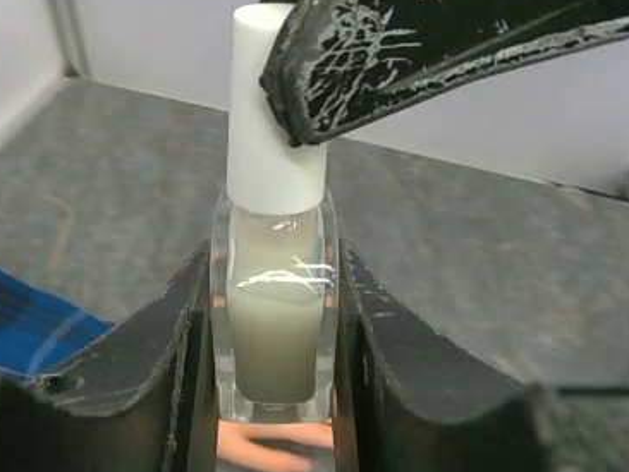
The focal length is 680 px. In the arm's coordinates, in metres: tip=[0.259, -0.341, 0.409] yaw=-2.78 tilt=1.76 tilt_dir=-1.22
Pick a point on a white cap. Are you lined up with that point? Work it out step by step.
White cap: at (274, 179)
Spot straight below the gripper: (279, 256)
Error right in the image ≈ 0.001 m
Error up in the image ≈ -0.022 m (as if seen from straight overhead; perspective puts the point's pixel above the landing spot)
Image right, in the arm's axes = (cos(yaw), sin(yaw)) = (cos(-2.78), sin(-2.78)) = (-0.935, -0.354)
Image up, in the arm's axes = (-sin(yaw), cos(yaw)) = (0.354, -0.935)
Move = error right * image right + error up * image up = 0.001 * (-0.935, -0.354) + (-0.022) * (0.354, -0.935) = (-0.009, 0.020) m
New position = tip + move = (0.259, -0.341) + (-0.009, 0.020) = (0.250, -0.321) m
Length of the move = sqrt((-0.009)^2 + 0.020^2) = 0.022 m
Lined up (within 0.02 m)? 0.022 >= 0.02, so no
